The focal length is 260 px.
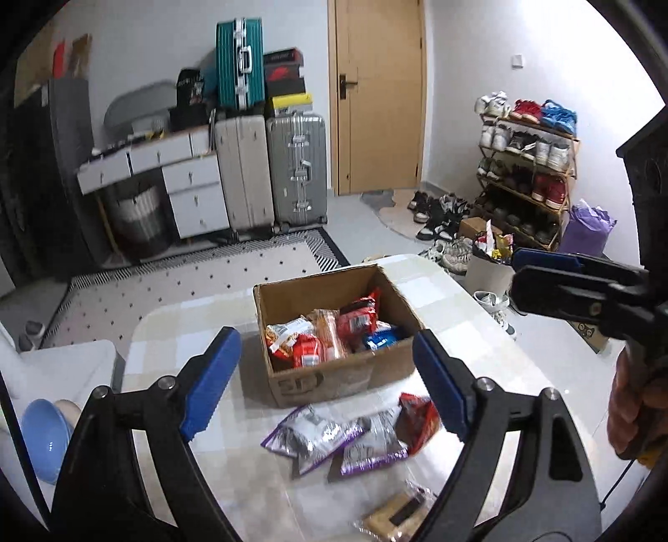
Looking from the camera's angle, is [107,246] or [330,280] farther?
[107,246]

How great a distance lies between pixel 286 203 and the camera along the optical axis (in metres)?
1.94

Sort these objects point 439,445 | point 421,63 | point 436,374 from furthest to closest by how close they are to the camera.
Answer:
point 421,63, point 439,445, point 436,374

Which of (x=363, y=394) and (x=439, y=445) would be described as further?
(x=363, y=394)

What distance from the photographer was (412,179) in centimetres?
302.7

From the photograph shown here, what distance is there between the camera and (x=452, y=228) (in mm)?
2002

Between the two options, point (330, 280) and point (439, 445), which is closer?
point (439, 445)

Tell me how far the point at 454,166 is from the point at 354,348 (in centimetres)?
287.0

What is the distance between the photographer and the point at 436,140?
2.72 m

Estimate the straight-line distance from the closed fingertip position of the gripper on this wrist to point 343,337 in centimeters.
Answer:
28.5

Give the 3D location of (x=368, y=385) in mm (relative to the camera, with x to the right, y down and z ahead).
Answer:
(62, 187, 365)

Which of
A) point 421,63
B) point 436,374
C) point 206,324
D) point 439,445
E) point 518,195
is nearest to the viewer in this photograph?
point 436,374

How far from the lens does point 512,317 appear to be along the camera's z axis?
125.1 cm

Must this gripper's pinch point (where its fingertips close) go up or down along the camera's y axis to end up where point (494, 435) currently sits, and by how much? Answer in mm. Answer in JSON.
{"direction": "down", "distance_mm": 19}

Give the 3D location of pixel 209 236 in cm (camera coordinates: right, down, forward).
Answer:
(-96.3, -23.4, 193.1)

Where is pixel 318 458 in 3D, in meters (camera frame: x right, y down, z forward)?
(-0.013, 0.251, 0.265)

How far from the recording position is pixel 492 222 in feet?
6.01

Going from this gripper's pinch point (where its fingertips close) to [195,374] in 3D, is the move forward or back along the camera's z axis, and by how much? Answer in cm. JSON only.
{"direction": "back", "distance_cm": 4.1}

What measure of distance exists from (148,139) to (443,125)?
118.04 inches

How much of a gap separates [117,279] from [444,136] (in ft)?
11.92

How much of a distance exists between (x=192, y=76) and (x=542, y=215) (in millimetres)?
2865

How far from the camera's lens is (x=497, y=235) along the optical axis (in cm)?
119.1

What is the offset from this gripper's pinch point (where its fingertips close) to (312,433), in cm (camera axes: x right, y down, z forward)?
(-2.2, 20.7, 18.2)

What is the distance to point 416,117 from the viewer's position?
8.435 feet

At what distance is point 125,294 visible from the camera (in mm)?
1417

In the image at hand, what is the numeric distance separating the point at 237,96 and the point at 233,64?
0.783 ft

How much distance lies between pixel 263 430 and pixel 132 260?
209.6 centimetres
